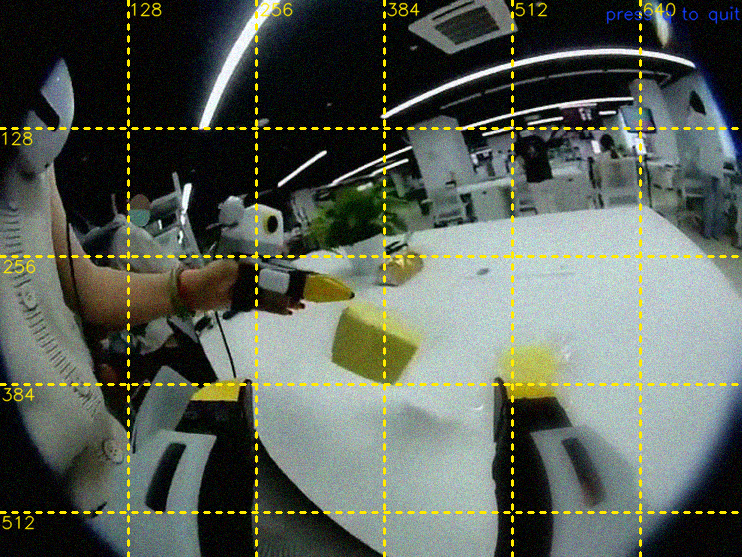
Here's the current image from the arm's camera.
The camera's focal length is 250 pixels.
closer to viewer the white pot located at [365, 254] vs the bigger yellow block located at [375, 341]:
the bigger yellow block
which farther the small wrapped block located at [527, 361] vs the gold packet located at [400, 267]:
the gold packet
